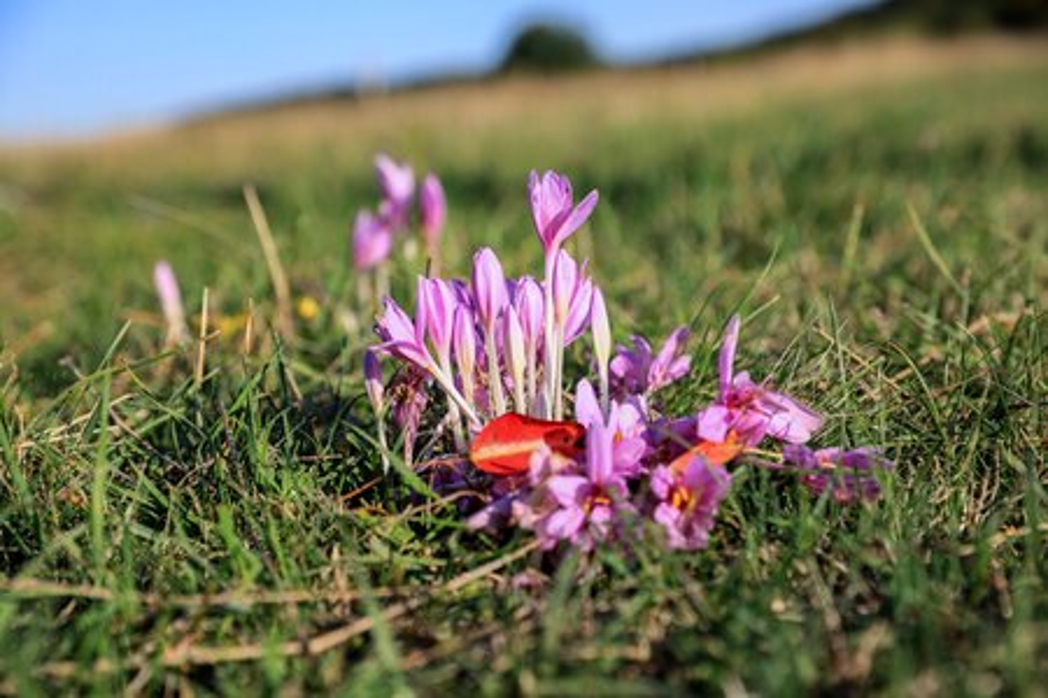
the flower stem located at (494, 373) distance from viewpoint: 76.7 centimetres
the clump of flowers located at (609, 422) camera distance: 75.0 centimetres
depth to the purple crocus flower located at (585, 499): 72.7 centimetres
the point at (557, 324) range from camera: 77.8 centimetres
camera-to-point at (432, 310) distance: 75.9 centimetres
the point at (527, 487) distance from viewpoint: 73.4 centimetres
